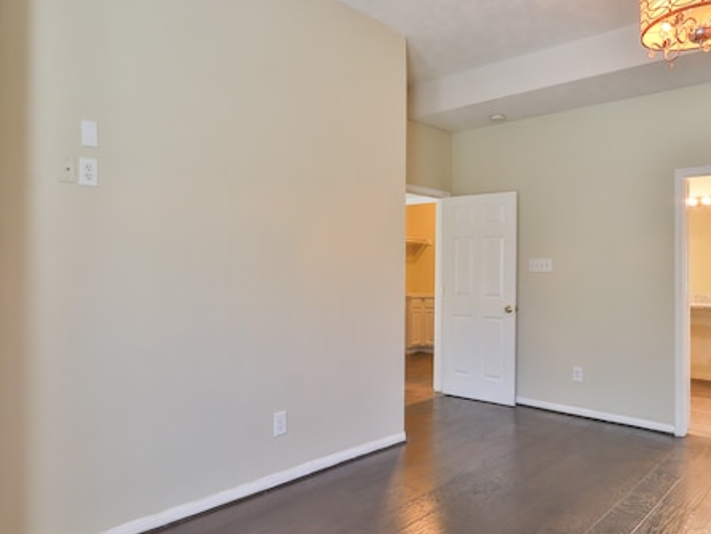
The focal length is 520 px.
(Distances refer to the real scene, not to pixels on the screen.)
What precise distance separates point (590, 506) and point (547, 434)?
4.13ft

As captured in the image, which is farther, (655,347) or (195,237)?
(655,347)

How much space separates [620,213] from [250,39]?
3.27 meters

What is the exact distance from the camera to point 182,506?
8.10ft

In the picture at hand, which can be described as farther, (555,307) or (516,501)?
(555,307)

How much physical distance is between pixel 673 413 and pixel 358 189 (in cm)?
295

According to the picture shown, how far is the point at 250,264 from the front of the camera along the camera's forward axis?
2.74 metres

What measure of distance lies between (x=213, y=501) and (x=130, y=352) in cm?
91

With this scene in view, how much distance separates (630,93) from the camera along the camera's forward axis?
417 cm

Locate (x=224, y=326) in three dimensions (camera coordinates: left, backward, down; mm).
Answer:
(673, -2623, 306)

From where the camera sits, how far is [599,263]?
4.47 metres

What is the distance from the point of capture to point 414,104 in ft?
15.5

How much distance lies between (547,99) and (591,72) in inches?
20.9

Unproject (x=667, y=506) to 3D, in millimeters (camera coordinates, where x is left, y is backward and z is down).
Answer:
(-1626, -2804, 1251)

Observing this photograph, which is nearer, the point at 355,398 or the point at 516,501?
the point at 516,501

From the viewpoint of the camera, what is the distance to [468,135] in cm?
521

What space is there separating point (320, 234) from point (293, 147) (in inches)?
21.0

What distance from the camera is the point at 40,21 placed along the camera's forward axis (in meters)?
2.00

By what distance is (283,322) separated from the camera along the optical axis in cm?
292

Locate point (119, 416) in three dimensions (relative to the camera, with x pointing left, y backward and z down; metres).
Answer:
(1.04, -2.24, 0.66)

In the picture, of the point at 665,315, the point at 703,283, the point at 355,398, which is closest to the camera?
the point at 355,398

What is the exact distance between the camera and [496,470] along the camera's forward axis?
325cm

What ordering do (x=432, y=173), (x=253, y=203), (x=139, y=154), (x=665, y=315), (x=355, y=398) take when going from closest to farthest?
1. (x=139, y=154)
2. (x=253, y=203)
3. (x=355, y=398)
4. (x=665, y=315)
5. (x=432, y=173)
